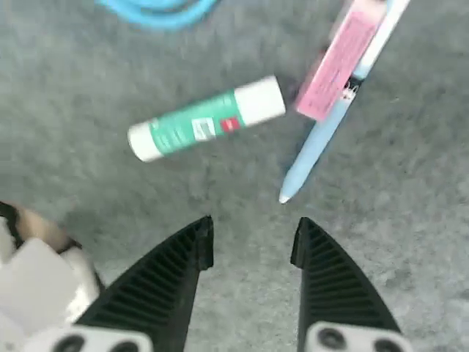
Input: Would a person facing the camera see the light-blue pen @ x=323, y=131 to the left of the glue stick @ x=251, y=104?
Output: Yes.
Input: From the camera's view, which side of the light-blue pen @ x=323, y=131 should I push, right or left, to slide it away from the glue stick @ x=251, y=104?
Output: Left.
